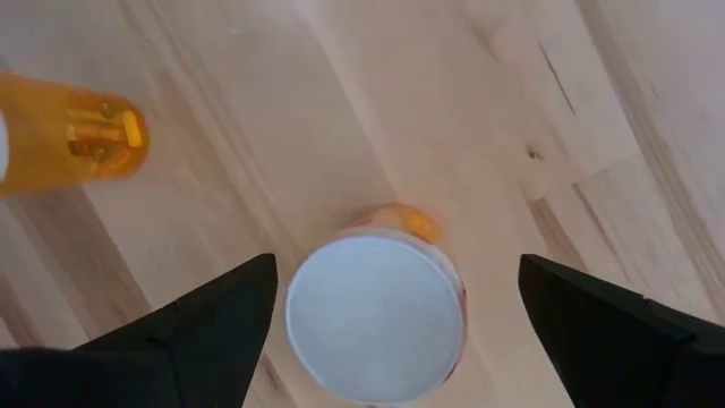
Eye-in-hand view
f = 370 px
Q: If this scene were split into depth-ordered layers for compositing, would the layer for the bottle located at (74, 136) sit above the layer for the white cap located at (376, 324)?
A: no
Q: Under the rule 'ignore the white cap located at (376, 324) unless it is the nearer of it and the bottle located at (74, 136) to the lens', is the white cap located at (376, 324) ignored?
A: no
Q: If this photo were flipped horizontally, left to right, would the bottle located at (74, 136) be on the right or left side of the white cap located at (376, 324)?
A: right
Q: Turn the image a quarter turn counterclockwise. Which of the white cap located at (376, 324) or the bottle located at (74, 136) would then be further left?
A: the bottle
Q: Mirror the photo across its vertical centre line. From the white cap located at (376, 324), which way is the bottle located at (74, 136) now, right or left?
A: right
